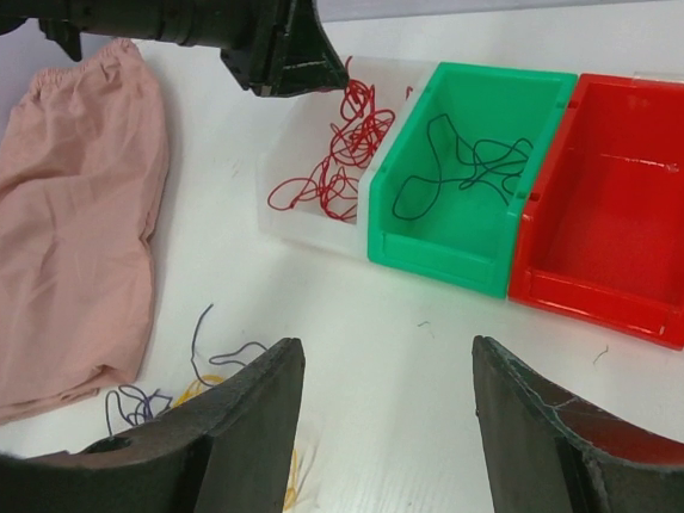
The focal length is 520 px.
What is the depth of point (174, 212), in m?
0.574
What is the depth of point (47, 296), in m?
0.553
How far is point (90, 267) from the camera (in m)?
0.550
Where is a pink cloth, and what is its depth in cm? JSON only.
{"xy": [18, 325], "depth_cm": 53.6}
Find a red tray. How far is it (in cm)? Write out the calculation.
Pixel: (626, 214)
Edge pixels: (597, 322), (669, 83)
Apparent size = √((669 - 597)² + (322 - 83)²) = 250 px
Real size ≈ 18.1 cm
Distance = focal length · real size / apparent size = 520 · 18.1 / 250 = 37.6 cm
